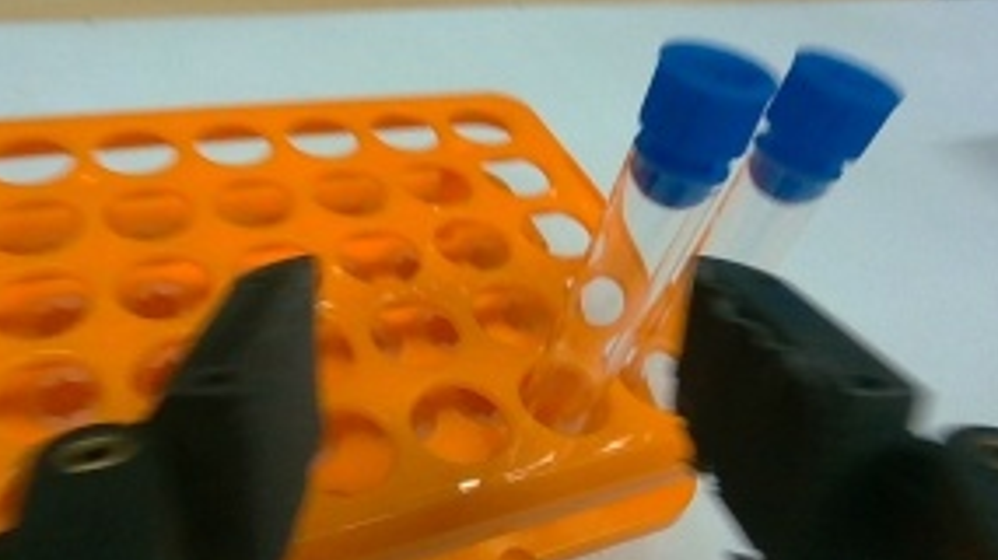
Looking at the blue cap at <712, 89>, how wide is it?
roughly 14 mm
What's the real length of the blue cap at <712, 89>, longest dimension?
roughly 22 mm
Distance of the blue cap at <712, 89> from the lens?
roughly 97 mm
